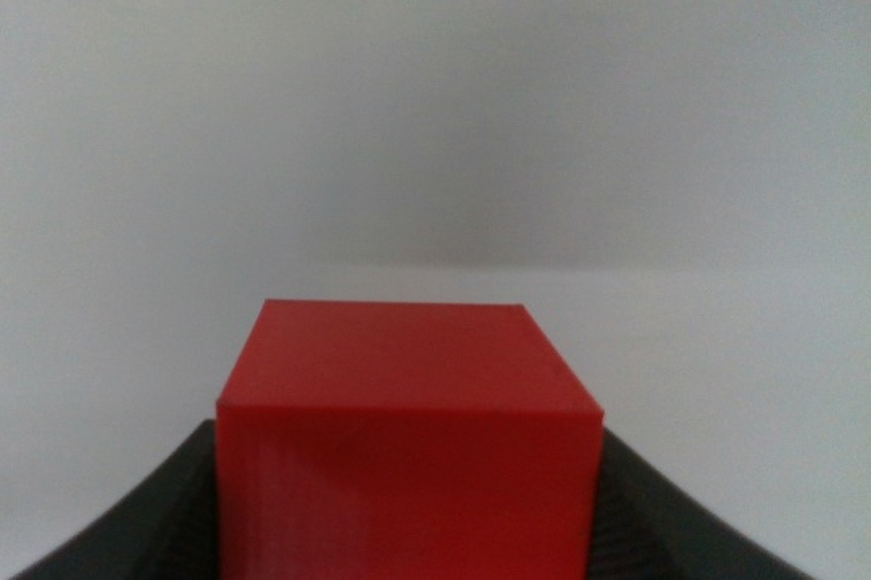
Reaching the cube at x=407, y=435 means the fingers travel 0.1 cm right, 1.5 cm up and 1.0 cm back.
